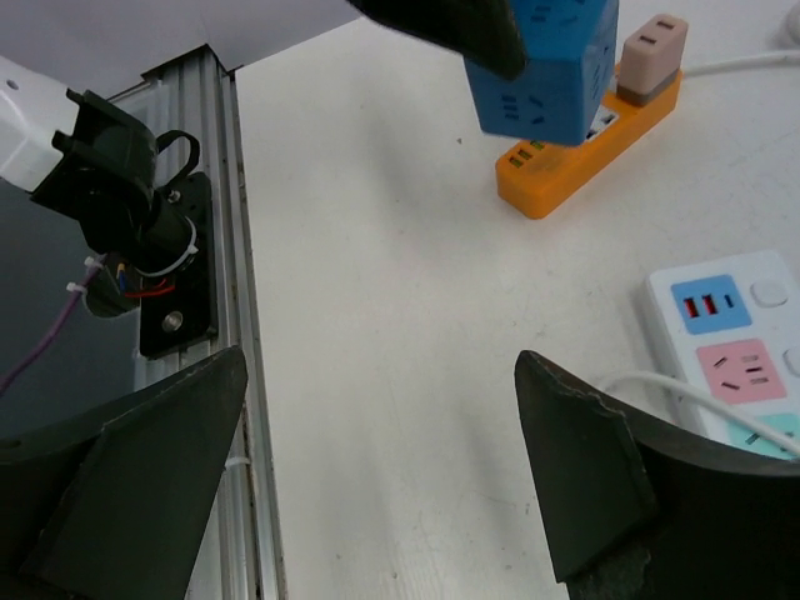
Wiping the photo from its right edge toward its left edge, which gets reached sooner, the white power strip near (x=723, y=318) or the blue cube near (x=551, y=103)?
A: the blue cube
B: the white power strip
B
If a printed copy of the photo were rotated by 180 degrees once, where would the white power strip near (x=723, y=318) be, left or right?
A: right
B: left
B
